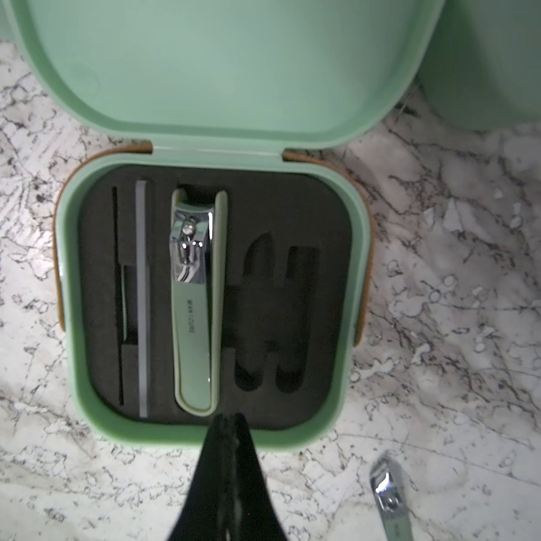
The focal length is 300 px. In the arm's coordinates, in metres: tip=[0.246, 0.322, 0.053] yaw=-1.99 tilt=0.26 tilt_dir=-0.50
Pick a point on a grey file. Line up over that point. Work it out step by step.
Grey file: pixel (141, 300)
Where the gripper would land: (230, 378)
Gap right in the image ≈ -0.035 m
Gap up in the image ≈ 0.032 m
Image right, in the arm's axes = (cos(yaw), sin(yaw)) = (cos(-1.99), sin(-1.99)) = (-0.407, -0.913)
Image up, in the arm's axes = (-sin(yaw), cos(yaw)) = (0.913, -0.407)
Move = gap right * image right + gap up * image up = -0.035 * (-0.407, -0.913) + 0.032 * (0.913, -0.407) = (0.043, 0.019) m
Goal = tip + move = (0.246, 0.322) + (0.043, 0.019) = (0.289, 0.341) m
Distance to move = sqrt(0.043^2 + 0.019^2) = 0.047 m
Lined up to begin with (within 0.02 m)? 0.047 >= 0.02, so no
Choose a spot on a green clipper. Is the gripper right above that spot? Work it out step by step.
Green clipper: pixel (196, 300)
Where the gripper would land: (230, 378)
Gap right in the image ≈ -0.013 m
Gap up in the image ≈ 0.031 m
Image right, in the arm's axes = (cos(yaw), sin(yaw)) = (cos(-1.99), sin(-1.99)) = (-0.407, -0.913)
Image up, in the arm's axes = (-sin(yaw), cos(yaw)) = (0.913, -0.407)
Move = gap right * image right + gap up * image up = -0.013 * (-0.407, -0.913) + 0.031 * (0.913, -0.407) = (0.034, -0.001) m
Goal = tip + move = (0.246, 0.322) + (0.034, -0.001) = (0.280, 0.321) m
Distance to move = sqrt(0.034^2 + (-0.001)^2) = 0.034 m
Lined up (within 0.02 m)? 0.034 >= 0.02, so no
